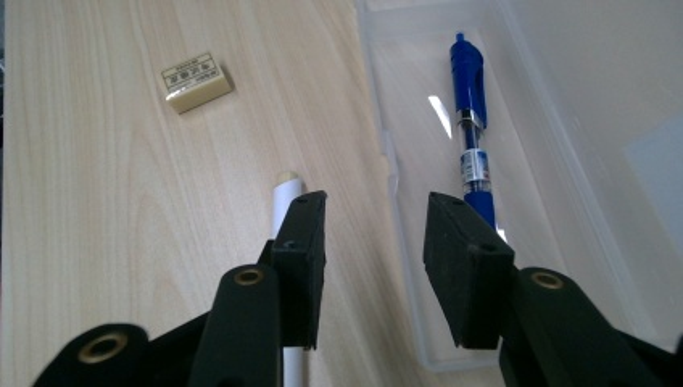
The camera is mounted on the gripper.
What width must the gripper clear to close on the eraser located at column 195, row 83 (m)? Leave out the unit.
Answer: 0.030
Give the 3D distance separating the blue pen located at column 466, row 55 and the eraser located at column 195, row 83. Report lengths in m. Leave out the unit.
Answer: 0.139
Give the depth of the white stick relative to the camera. Report lengths in m. Leave out the unit.
Answer: 0.154
